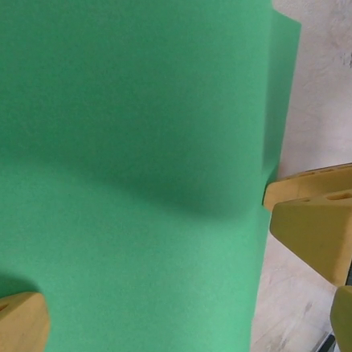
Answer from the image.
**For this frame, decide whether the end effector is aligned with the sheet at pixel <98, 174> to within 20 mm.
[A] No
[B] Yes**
[A] No

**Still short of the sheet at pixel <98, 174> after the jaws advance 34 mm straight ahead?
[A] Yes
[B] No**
[B] No

